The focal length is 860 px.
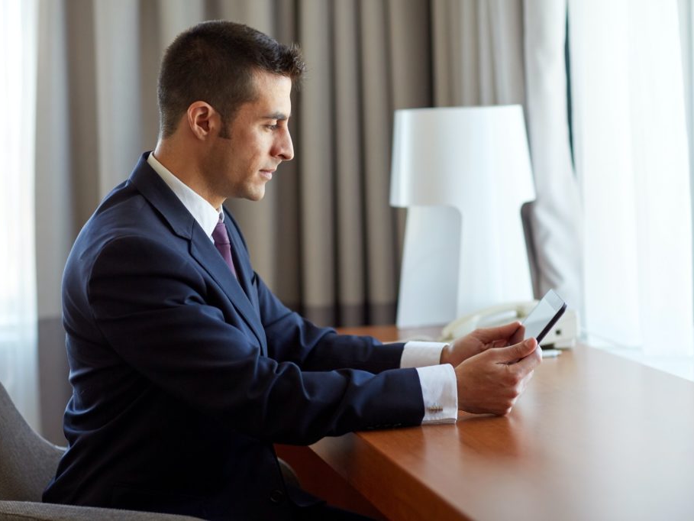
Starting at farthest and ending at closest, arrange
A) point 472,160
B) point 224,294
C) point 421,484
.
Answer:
point 472,160 > point 224,294 > point 421,484

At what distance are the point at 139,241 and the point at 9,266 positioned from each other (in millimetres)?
1805

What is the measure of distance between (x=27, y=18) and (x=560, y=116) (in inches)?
71.3

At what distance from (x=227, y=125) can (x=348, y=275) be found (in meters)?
1.56

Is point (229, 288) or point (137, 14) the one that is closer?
point (229, 288)

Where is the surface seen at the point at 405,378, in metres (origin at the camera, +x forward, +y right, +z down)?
(1.48, 0.10, 0.20)

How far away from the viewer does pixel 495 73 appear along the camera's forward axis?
9.18 ft

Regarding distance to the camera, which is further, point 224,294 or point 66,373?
point 66,373

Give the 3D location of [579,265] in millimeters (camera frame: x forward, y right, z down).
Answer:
(2557, 688, 15)

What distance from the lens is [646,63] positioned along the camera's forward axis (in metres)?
2.08

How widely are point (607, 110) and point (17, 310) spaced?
6.82 feet

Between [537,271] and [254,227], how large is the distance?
102cm

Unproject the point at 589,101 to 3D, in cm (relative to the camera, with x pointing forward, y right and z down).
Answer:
(238, 66, -44)

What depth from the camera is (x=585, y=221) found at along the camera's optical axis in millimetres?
2406

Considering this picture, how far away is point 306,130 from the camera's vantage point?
311 centimetres

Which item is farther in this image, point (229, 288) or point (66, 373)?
point (66, 373)

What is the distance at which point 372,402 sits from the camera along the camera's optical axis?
1454mm

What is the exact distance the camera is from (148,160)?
5.54ft

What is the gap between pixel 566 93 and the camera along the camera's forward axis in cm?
268

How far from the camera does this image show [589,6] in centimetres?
237

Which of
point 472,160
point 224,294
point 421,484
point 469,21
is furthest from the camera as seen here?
point 469,21

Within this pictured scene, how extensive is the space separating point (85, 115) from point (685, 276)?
6.98 feet

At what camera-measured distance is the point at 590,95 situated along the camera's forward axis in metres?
2.37
